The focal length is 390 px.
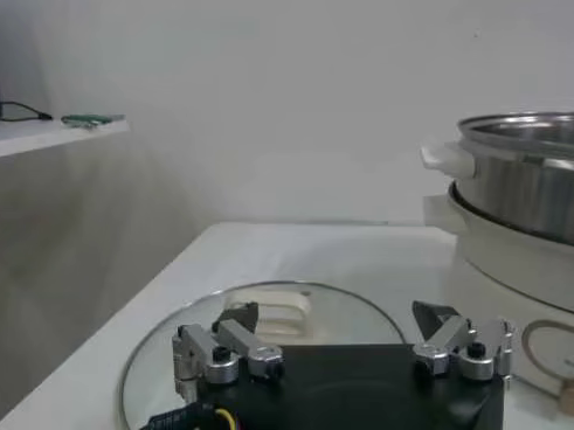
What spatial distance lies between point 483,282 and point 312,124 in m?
0.435

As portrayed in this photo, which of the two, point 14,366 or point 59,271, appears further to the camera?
point 14,366

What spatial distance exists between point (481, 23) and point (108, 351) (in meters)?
0.687

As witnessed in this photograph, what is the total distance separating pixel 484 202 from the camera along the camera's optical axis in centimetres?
33.1

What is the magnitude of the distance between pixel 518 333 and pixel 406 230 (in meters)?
0.383

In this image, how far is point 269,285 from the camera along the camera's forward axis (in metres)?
0.530

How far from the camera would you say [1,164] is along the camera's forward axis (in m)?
0.847

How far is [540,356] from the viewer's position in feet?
0.995

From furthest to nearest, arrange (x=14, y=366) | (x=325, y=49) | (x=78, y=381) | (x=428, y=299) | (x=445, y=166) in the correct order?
(x=14, y=366) > (x=325, y=49) > (x=428, y=299) > (x=78, y=381) > (x=445, y=166)

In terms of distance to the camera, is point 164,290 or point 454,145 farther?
point 164,290

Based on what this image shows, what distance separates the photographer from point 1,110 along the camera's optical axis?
2.327 ft

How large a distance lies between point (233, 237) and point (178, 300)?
206mm

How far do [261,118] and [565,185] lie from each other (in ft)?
1.755

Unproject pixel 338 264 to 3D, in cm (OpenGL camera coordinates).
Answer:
(7.9, -7.6, -58.3)

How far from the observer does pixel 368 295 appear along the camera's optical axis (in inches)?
19.49

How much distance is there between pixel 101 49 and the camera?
0.725 meters

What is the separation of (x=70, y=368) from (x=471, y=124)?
49.9 centimetres

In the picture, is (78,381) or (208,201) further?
(208,201)

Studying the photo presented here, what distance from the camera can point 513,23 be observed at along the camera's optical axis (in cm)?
57.1

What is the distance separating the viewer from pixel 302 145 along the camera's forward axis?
0.710 metres

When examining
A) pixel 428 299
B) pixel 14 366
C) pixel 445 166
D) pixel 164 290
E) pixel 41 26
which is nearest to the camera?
pixel 445 166

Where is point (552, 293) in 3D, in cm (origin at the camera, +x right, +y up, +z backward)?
(21.2, -6.3, -28.8)

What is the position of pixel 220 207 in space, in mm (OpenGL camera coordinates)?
(-132, 15, -786)
